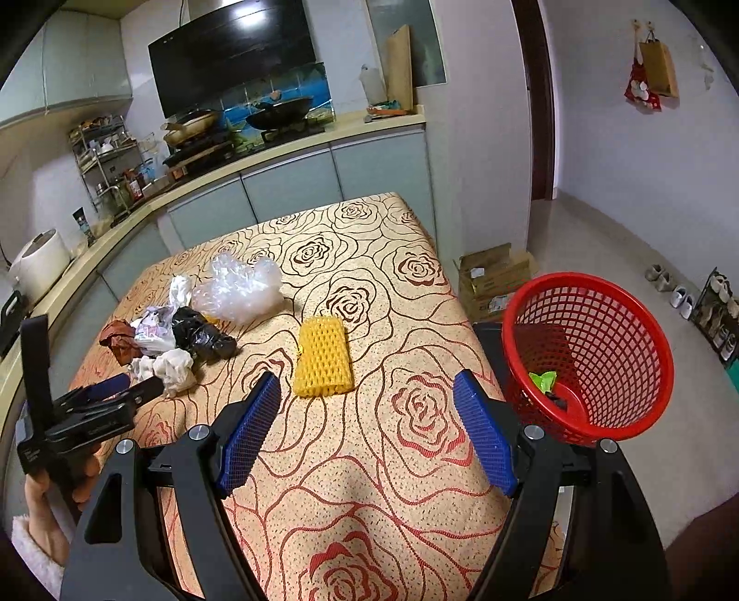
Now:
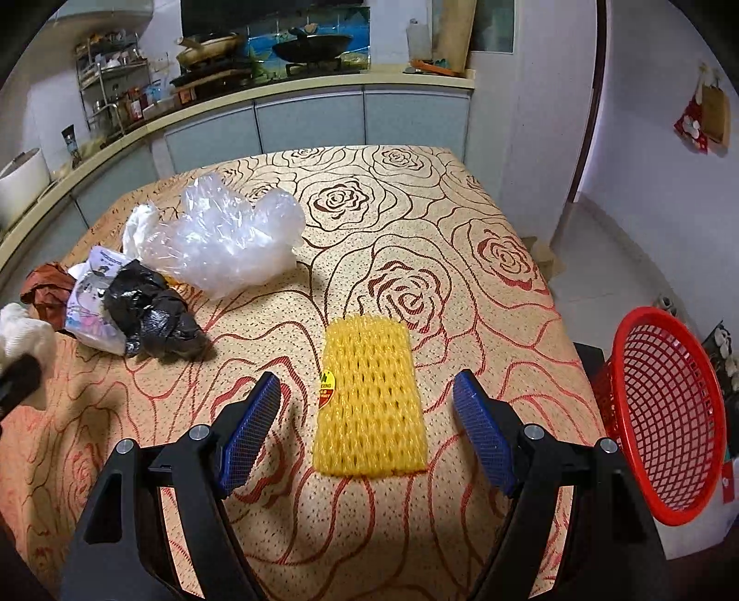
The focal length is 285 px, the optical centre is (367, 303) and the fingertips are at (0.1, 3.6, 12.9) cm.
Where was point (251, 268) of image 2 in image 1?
[257, 304]
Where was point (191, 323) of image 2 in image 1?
[226, 336]
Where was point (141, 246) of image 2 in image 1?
[185, 300]
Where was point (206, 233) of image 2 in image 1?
[229, 287]
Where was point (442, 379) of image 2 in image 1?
[365, 345]
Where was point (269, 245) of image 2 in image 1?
[265, 289]
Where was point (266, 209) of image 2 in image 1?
[260, 268]
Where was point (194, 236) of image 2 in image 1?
[222, 289]
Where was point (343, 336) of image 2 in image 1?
[307, 329]
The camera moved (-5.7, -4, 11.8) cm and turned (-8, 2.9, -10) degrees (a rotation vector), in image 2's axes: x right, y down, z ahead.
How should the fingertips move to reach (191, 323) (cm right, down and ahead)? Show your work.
In image 1: (226, 336)
Lens distortion: large, but it mostly cancels out here
With the camera's turn undone = (226, 336) rotated by (8, -2.9, 10) degrees = (207, 270)
Parallax in y = 270 − 323 = -53 px
Pixels from centre = 270 − 303 = -33 px
Depth = (focal length × move down − pixels from centre × move ahead) ÷ parallax = (285 × (-4) − (-33) × 11.8) ÷ (-53) = (-1140 − (-389.4)) ÷ (-53) = -750.6 ÷ (-53) = 14.2 cm
Right of the camera ≈ -10.2 cm
Down from the camera ≈ 1.2 cm
From the fingertips = (right, down, depth) − fingertips = (-10.2, 1.2, 14.2) − (0.1, 3.6, 12.9) = (-10.3, -2.4, 1.3) cm
Between the fingers? no
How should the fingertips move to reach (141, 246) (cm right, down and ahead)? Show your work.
In image 1: (185, 300)
Lens distortion: too large to triangulate
Estimated depth ≈ 17.3 cm
Right of the camera ≈ -18.3 cm
Down from the camera ≈ -4.6 cm
From the fingertips = (right, down, depth) − fingertips = (-18.3, -4.6, 17.3) − (0.1, 3.6, 12.9) = (-18.4, -8.2, 4.4) cm
Between the fingers? no
